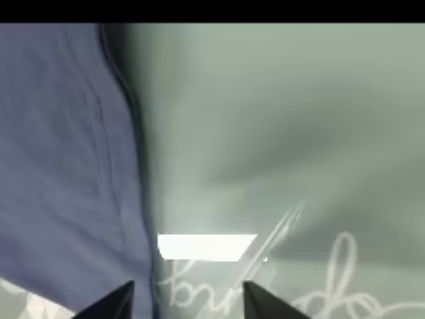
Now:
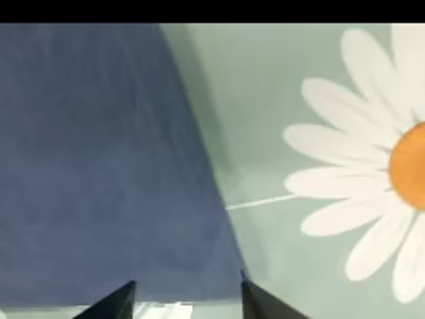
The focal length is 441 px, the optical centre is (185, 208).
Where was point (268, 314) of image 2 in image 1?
on the gripper
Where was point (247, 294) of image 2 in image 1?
on the gripper
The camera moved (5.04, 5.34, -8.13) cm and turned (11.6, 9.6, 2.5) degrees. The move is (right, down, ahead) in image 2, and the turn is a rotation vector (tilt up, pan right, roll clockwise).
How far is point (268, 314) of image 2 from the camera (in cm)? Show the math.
In image 1: it moves with the camera, so can't triangulate
Depth by eye ≈ 15.8 cm
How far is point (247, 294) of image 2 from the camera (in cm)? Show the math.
In image 1: it moves with the camera, so can't triangulate
Depth by eye ≈ 18.4 cm
